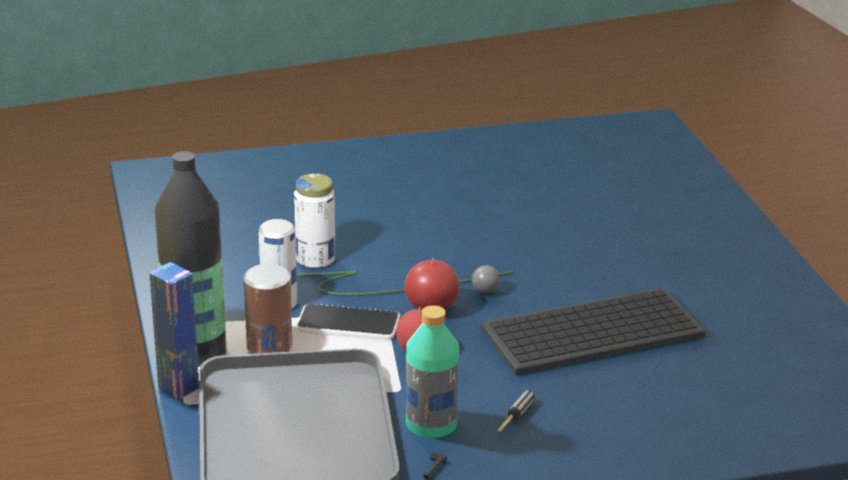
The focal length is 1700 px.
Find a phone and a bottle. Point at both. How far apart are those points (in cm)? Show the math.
Phone: at (348, 321), depth ≈ 250.6 cm
Bottle: at (194, 249), depth ≈ 231.9 cm
Gap across the image ≈ 22.8 cm
Depth gap = 250.6 - 231.9 = 18.7 cm
Total distance = √(gap across the image² + depth gap²) = √(22.8² + 18.7²) = 29.5 cm
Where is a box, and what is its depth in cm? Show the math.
Position in the image: (174, 330)
Edge pixels: (170, 262), (180, 398)
Span in pixels = √((180 - 170)² + (398 - 262)²) = 136 px
Actual span ≈ 19.3 cm
Distance = focal length × actual span / span in pixels = 1700 × 19.3 / 136 = 241.2 cm
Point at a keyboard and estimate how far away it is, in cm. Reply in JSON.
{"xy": [591, 330], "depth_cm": 248.1}
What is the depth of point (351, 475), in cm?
219.0
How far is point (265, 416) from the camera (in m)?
2.30
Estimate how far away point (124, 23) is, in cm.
484.5
